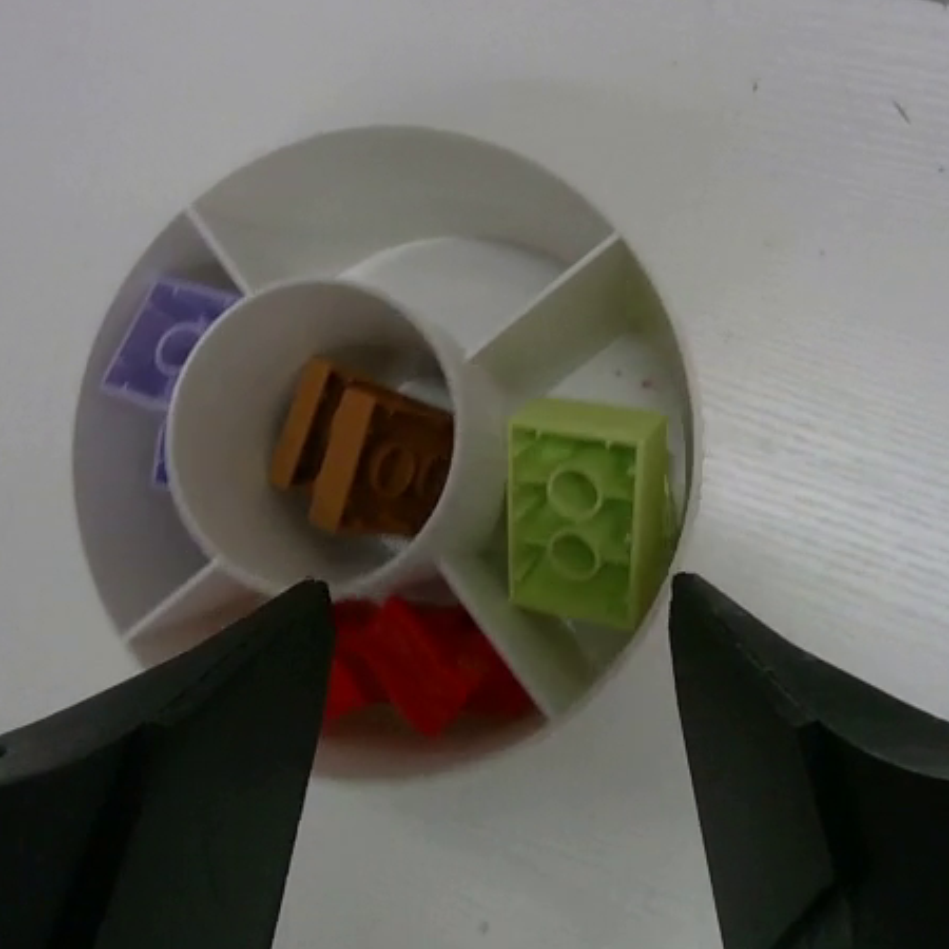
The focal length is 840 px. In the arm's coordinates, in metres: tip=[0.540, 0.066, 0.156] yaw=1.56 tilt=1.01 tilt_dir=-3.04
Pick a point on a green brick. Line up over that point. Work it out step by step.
Green brick: at (589, 492)
Spot straight below the gripper: (527, 596)
Error right in the image: about 0.014 m
Error up in the image: about 0.021 m
Image right, in the arm's axes = (cos(yaw), sin(yaw)) = (cos(1.56), sin(1.56)) = (0.011, 1.000)
Image up, in the arm's axes = (-sin(yaw), cos(yaw)) = (-1.000, 0.011)
Move = error right * image right + error up * image up = 0.014 * (0.011, 1.000) + 0.021 * (-1.000, 0.011) = (-0.021, 0.014) m
Target = tip + move = (0.540, 0.066) + (-0.021, 0.014) = (0.519, 0.080) m
Distance to move = sqrt((-0.021)^2 + 0.014^2) = 0.025 m
Lined up before moving (within 0.02 m)? 0.025 >= 0.02, so no
